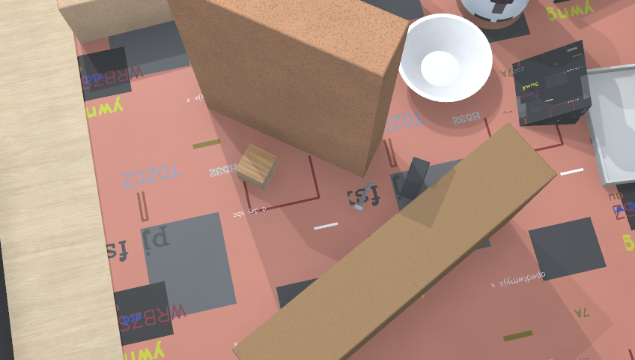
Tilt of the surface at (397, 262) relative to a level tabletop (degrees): 0
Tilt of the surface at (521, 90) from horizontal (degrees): 43
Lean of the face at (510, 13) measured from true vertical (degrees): 0
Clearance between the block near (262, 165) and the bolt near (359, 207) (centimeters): 7.7
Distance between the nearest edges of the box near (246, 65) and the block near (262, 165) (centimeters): 2.0
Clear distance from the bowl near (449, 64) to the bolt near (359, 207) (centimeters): 8.7
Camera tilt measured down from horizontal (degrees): 74
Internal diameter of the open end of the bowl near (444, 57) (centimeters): 7.8
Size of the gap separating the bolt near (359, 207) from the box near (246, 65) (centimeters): 0.6
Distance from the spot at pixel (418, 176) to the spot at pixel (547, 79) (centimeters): 15.9
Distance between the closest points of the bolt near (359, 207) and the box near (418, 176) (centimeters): 2.6
